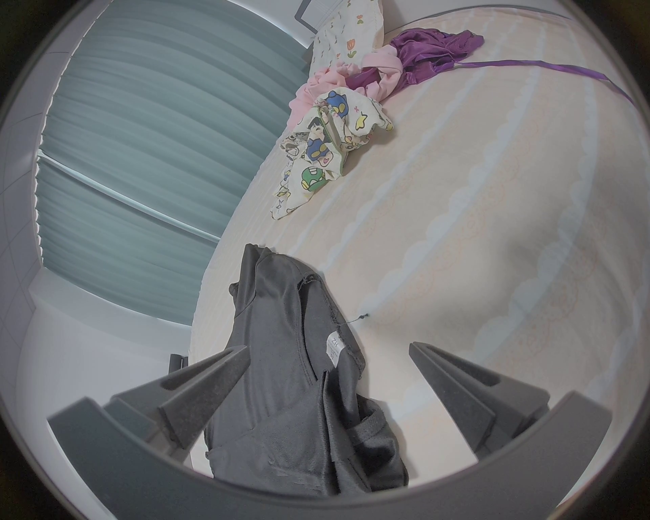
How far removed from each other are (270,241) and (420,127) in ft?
1.057

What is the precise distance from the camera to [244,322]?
308 millimetres

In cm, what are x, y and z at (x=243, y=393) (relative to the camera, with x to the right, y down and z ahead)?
(-13.3, 22.0, 23.0)

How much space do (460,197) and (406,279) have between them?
0.078 metres

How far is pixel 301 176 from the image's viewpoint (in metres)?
0.269

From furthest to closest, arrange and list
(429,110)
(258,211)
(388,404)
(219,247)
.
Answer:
(219,247)
(258,211)
(429,110)
(388,404)

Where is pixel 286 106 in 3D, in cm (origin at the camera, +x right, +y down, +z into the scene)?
(-30.0, -121.6, 110.0)

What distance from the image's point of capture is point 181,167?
1059 millimetres

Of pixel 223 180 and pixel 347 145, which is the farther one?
pixel 223 180

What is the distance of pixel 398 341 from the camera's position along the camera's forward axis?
11.5 centimetres

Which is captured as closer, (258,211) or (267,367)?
(267,367)

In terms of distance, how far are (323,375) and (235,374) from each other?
0.282 feet

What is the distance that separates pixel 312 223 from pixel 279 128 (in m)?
1.416

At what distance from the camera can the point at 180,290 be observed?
167.4 cm

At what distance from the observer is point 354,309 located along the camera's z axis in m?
0.153

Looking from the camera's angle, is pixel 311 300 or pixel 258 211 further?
pixel 258 211

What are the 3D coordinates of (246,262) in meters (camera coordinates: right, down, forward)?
(-0.162, 0.005, 0.346)

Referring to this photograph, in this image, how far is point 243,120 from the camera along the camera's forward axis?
1.053 m

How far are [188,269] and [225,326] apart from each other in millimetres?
1674

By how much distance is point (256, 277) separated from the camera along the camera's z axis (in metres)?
0.287

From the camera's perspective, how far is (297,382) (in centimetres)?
16.8

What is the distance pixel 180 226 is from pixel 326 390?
183.6cm

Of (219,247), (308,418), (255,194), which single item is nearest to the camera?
(308,418)
